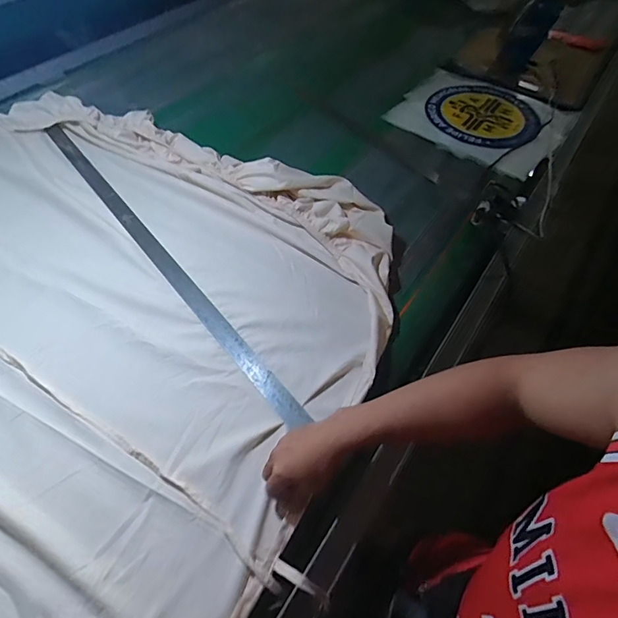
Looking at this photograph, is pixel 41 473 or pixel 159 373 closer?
pixel 41 473

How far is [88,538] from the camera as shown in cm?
55.4

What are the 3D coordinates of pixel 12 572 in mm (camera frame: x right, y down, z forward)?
(-347, 309, 531)

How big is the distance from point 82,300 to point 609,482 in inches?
29.78

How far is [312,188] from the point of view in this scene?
2.974 feet

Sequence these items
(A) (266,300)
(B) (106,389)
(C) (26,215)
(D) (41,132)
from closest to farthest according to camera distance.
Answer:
(B) (106,389), (A) (266,300), (C) (26,215), (D) (41,132)

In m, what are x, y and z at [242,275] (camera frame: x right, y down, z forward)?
(-0.118, -0.060, 0.812)

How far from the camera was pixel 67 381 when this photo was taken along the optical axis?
68.1cm

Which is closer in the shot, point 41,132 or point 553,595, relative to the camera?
point 553,595

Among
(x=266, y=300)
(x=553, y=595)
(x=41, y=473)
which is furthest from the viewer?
(x=266, y=300)

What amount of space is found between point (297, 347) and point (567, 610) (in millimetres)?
510

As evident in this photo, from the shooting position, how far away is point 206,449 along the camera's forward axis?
2.071 feet

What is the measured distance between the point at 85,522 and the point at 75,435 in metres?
0.122

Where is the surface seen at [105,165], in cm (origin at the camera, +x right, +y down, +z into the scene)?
(-43.6, -30.8, 97.4)

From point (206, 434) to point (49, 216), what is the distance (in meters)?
0.555

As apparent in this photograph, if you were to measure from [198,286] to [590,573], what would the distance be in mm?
675

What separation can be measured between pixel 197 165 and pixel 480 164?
65.5 centimetres

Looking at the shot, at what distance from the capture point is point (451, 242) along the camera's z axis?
91.4cm

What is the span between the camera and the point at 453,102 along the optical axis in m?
1.188

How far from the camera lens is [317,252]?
0.842 m

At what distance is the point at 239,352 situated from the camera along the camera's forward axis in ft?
2.391

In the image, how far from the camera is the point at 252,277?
81.0 centimetres

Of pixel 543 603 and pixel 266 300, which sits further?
pixel 266 300
